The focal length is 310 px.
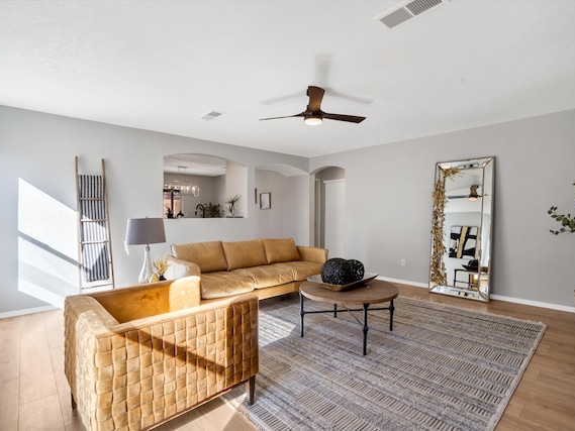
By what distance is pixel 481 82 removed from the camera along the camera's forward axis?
2950mm

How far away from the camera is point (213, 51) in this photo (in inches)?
97.7

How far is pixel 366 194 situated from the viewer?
5974 mm

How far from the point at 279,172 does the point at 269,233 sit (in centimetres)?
174

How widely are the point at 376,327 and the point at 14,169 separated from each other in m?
4.73

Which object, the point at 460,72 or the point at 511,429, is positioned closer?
the point at 511,429

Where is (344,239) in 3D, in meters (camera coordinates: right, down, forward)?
(1.29, 0.55, 6.85)

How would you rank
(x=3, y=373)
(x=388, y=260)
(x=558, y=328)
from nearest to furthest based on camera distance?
(x=3, y=373) → (x=558, y=328) → (x=388, y=260)

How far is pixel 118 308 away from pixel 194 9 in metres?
2.02

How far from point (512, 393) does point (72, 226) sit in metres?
5.12

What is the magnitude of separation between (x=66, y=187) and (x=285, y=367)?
149 inches

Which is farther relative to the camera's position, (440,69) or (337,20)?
(440,69)

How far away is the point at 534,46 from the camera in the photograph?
230cm

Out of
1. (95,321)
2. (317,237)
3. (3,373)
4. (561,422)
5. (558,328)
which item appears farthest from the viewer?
(317,237)

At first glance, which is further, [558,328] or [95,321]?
[558,328]

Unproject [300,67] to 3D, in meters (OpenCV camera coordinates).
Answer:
(0.12, -1.31, 2.69)

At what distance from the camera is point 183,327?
1623 mm

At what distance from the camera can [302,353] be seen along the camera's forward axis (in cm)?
272

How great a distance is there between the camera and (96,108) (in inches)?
153

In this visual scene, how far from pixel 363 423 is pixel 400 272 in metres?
3.94

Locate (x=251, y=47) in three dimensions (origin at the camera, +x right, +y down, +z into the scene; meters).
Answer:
(-0.28, -1.31, 2.40)

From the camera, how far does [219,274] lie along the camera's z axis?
3.92m

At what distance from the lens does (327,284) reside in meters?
2.94
